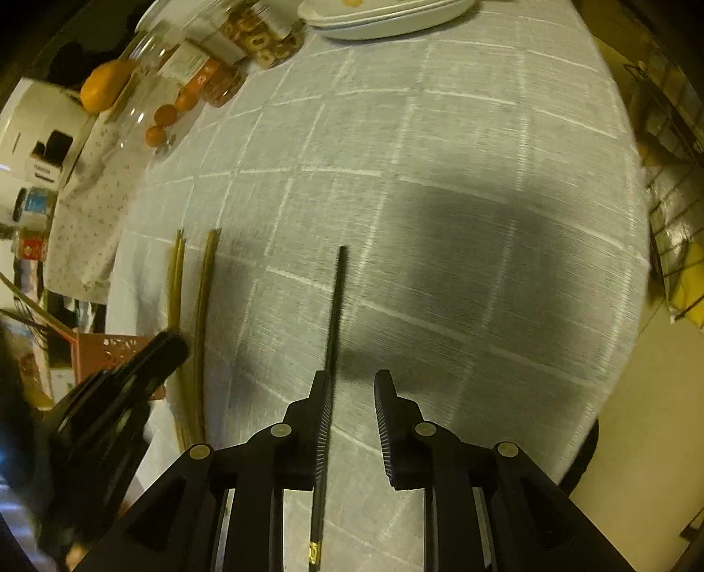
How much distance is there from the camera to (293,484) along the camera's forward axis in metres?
0.06

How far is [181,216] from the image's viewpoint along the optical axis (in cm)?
22.9

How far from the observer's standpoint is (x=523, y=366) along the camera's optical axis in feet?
0.35

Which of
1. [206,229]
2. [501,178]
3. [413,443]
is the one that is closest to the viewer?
[413,443]

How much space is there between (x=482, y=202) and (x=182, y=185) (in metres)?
0.29

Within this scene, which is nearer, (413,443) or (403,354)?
(413,443)

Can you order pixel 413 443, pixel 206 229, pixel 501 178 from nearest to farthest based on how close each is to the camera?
1. pixel 413 443
2. pixel 501 178
3. pixel 206 229

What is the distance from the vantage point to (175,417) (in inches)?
8.33

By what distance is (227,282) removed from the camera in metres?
0.19

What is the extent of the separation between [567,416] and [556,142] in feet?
0.47

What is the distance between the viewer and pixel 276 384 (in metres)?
0.16

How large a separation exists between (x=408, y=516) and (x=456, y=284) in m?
0.13

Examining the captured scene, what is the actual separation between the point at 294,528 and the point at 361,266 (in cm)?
19.5

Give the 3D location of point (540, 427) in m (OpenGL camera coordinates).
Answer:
(0.090, -0.057, -0.099)

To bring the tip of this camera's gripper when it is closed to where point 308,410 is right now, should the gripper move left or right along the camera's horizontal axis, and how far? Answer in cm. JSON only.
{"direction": "left", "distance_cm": 1.7}

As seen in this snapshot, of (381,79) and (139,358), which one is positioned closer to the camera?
(139,358)

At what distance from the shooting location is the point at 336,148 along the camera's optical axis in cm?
15.5

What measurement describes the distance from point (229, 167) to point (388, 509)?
0.29 metres

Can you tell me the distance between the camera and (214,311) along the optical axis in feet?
0.63

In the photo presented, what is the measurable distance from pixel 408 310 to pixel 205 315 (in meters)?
0.16

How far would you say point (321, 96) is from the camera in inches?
6.46

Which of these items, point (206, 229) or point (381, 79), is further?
point (206, 229)

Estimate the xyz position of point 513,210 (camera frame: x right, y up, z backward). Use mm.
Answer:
(79, 48, -111)

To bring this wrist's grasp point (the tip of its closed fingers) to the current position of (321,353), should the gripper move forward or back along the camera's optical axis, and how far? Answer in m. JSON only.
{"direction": "forward", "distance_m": 0.021}

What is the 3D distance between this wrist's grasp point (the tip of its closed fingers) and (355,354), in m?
0.02

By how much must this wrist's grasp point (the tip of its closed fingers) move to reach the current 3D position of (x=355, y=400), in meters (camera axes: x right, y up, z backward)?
(0.000, -0.012, -0.011)

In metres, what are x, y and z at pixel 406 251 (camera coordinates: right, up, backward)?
(0.027, 0.029, -0.133)
